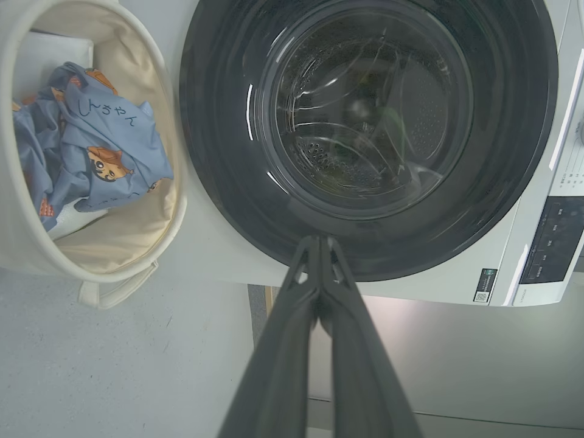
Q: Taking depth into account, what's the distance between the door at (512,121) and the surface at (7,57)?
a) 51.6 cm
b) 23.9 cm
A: a)
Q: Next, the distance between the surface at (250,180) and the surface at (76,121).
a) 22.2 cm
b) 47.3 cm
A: a)
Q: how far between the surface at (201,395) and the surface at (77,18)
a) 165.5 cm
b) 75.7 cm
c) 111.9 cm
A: c)
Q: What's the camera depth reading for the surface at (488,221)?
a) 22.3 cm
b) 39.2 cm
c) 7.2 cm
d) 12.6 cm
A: b)
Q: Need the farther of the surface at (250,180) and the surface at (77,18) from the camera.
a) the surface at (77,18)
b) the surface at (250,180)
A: b)
